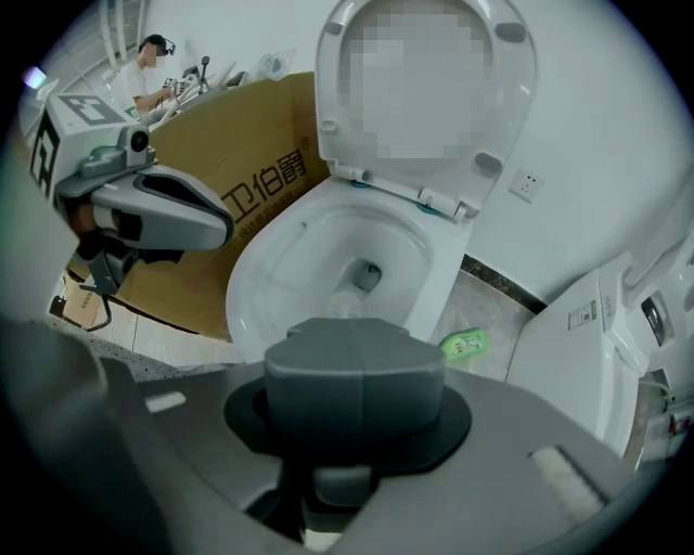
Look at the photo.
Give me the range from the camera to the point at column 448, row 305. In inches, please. Approximately 23.6 in.
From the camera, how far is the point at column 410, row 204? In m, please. Depth: 0.313 m.
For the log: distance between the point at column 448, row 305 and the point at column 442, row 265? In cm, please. They're about 45.6 cm apart.
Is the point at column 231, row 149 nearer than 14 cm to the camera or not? No.
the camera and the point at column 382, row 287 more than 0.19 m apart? Yes.
